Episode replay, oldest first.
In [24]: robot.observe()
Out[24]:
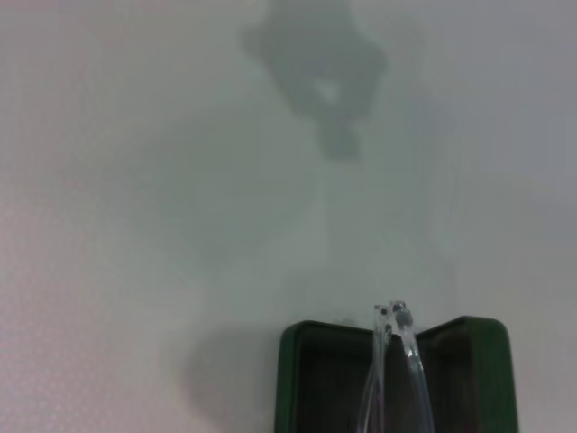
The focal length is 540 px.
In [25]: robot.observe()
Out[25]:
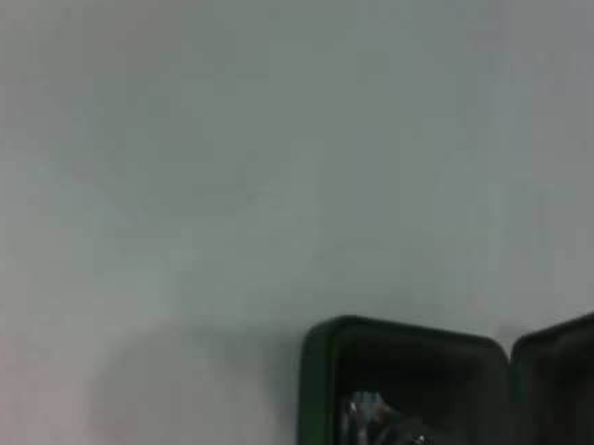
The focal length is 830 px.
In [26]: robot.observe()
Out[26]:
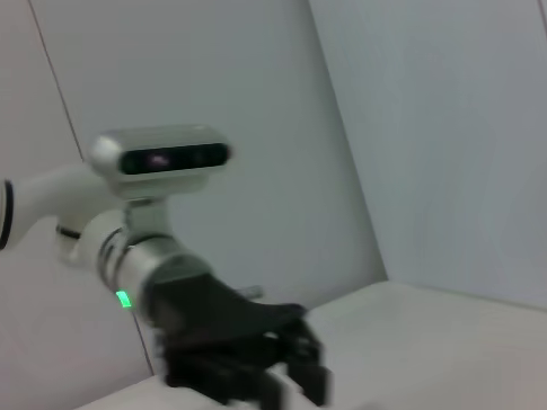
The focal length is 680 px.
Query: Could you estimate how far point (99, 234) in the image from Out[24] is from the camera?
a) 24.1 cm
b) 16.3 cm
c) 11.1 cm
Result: a
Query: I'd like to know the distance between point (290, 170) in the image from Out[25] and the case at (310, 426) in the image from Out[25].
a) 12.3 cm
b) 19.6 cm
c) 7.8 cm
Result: c
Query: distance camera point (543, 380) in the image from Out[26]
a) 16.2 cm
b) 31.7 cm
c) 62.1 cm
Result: c
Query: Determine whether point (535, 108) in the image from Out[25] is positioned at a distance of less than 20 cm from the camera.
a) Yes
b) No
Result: b
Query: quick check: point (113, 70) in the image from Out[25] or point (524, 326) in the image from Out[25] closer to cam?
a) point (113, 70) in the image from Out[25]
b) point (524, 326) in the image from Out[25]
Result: a
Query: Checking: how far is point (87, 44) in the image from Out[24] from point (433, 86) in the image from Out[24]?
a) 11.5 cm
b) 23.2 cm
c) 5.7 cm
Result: b
